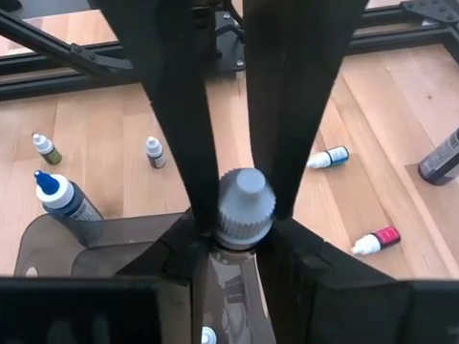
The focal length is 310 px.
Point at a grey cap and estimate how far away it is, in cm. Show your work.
Position in the image: (244, 196)
Opposite edges: (218, 205), (272, 211)
Span in pixels = √((272 − 218)² + (211 − 205)²) = 54 px
Real span ≈ 1.3 cm
Depth = focal length × real span ÷ span in pixels = 310 × 1.3 ÷ 54 = 7.5 cm
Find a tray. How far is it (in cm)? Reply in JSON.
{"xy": [85, 239], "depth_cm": 31.7}
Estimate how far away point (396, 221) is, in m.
0.330
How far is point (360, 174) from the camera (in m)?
0.360
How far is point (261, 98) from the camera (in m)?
0.077
